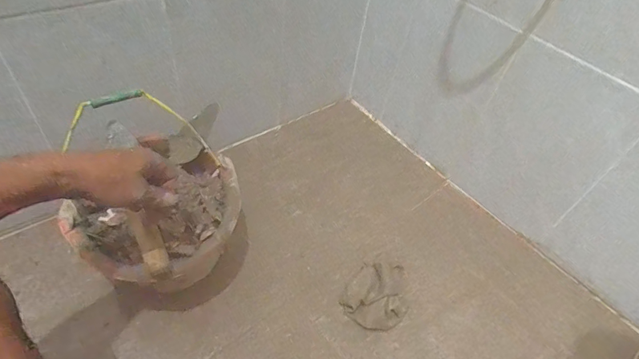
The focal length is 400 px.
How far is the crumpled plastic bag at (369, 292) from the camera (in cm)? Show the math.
Edges: (373, 262), (373, 330)
Real size ≈ 13.5 cm
Size in the image = 330 - 262 = 68 px
Distance from the camera = focal length × real size / size in the image = 400 × 13.5 / 68 = 79.4 cm
